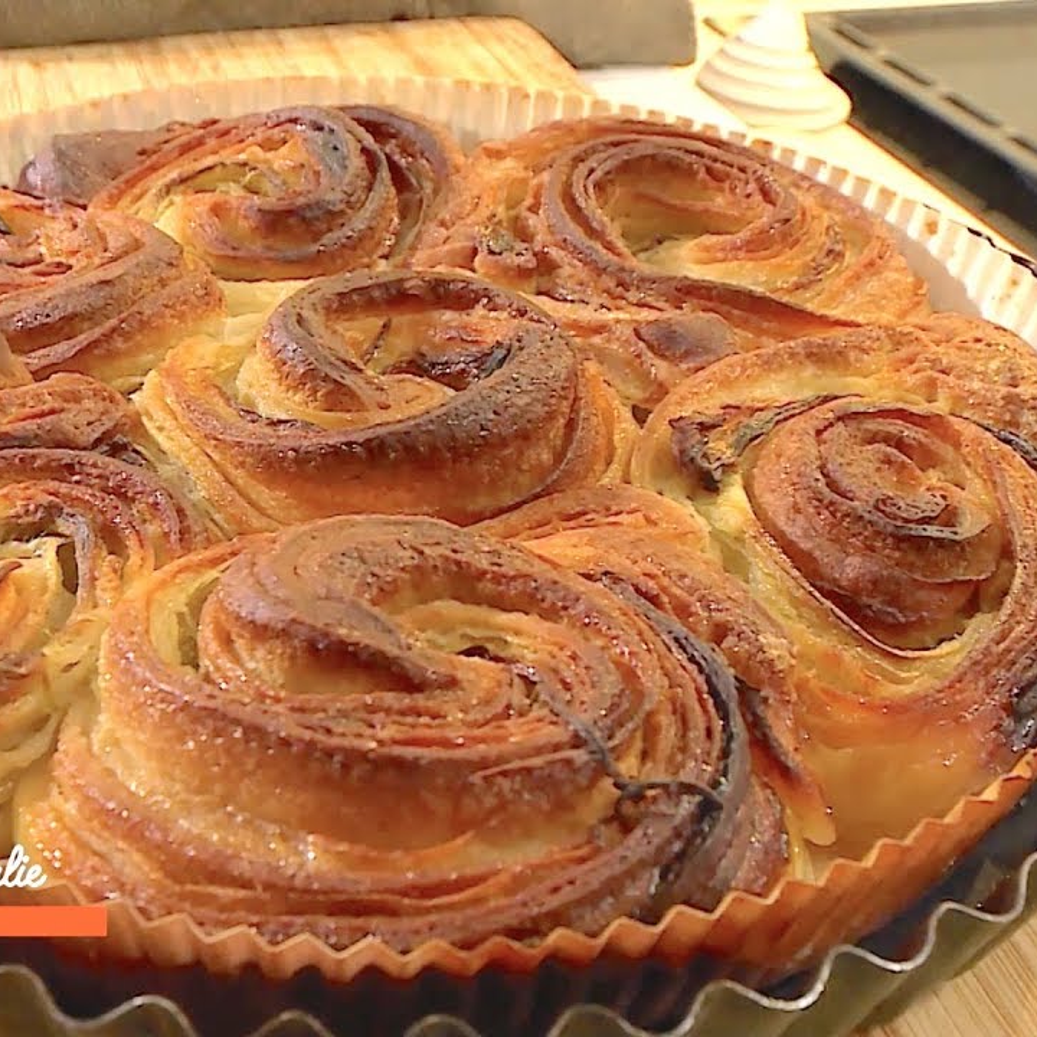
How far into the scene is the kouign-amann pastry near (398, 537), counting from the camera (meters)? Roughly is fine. roughly 0.32 m
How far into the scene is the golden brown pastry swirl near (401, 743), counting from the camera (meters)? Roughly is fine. roughly 0.29 m
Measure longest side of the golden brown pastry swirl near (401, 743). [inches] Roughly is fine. roughly 4 in
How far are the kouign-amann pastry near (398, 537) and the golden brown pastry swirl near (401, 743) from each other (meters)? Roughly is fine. roughly 0.04 m
